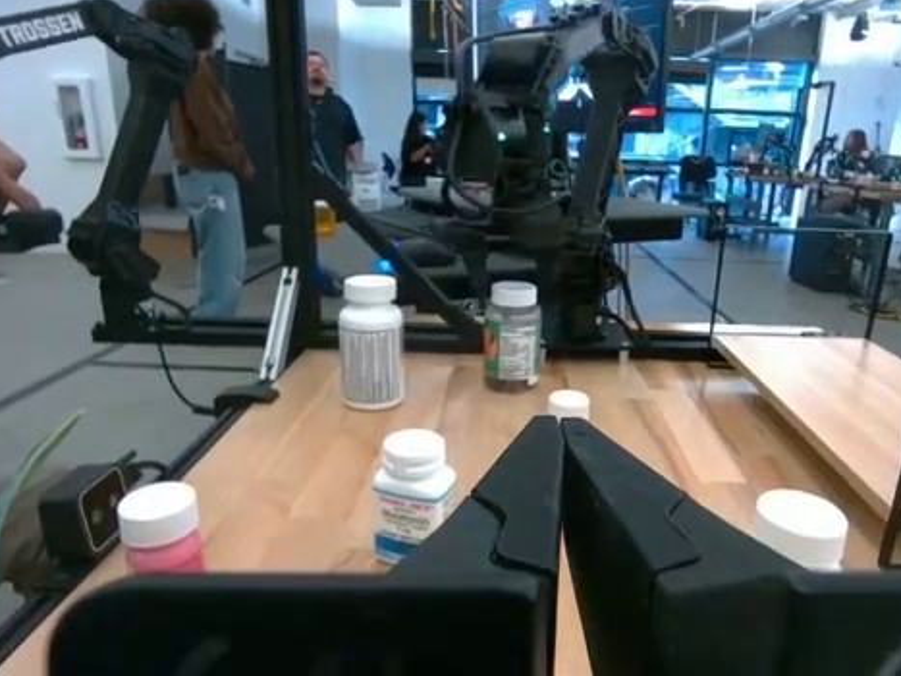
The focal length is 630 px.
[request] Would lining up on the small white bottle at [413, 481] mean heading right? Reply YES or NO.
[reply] NO
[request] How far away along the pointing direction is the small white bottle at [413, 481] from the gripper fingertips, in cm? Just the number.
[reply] 23.0
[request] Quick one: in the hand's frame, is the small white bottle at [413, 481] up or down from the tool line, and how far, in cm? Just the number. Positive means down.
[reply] 16.4
